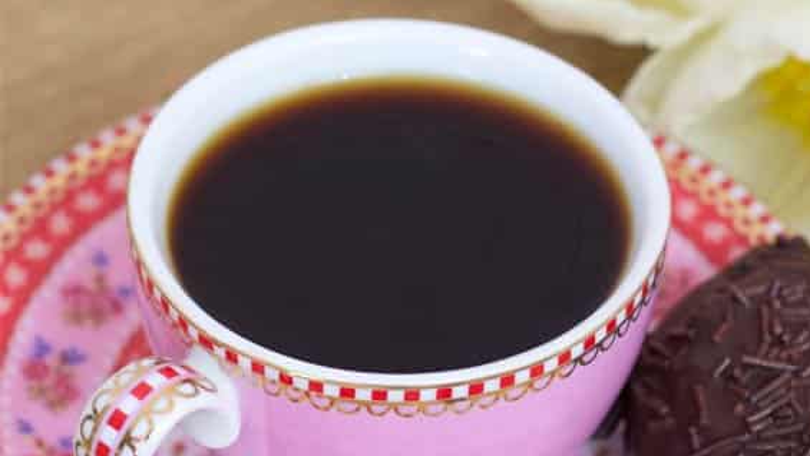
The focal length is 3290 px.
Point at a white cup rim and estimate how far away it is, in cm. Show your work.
Location: (367, 38)
Edge pixels: (132, 181), (665, 191)
Apparent span = sqrt((665 - 132)^2 + (191 - 181)^2) = 533 px
True span ≈ 8.6 cm
Depth = focal length * true span / apparent span = 3290 * 8.6 / 533 = 53.1 cm
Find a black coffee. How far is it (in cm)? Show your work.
Location: (397, 227)
Edge pixels: (171, 227), (628, 227)
Apparent span = 628 - 171 = 457 px
True span ≈ 7.4 cm
Depth = focal length * true span / apparent span = 3290 * 7.4 / 457 = 53.3 cm
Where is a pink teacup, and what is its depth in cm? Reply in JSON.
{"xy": [359, 413], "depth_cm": 49.9}
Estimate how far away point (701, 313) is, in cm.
54.0
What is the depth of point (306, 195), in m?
0.54
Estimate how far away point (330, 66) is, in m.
0.56
